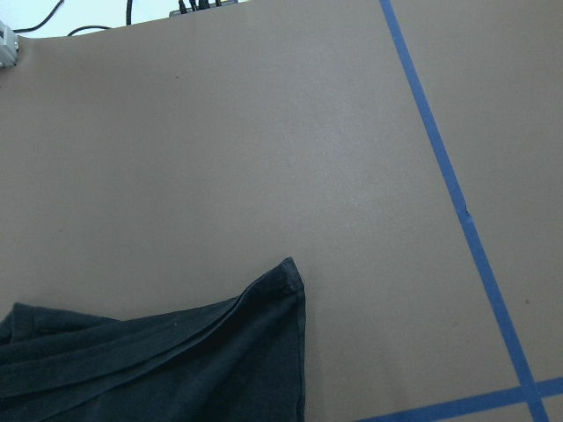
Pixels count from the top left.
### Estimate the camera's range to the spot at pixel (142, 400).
28.1 centimetres.

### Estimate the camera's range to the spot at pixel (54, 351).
30.1 centimetres.

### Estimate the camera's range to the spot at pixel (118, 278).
32.1 centimetres.

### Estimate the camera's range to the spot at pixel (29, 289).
32.2 centimetres.

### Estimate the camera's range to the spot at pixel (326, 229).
32.4 centimetres.

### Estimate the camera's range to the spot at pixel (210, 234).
32.9 centimetres.

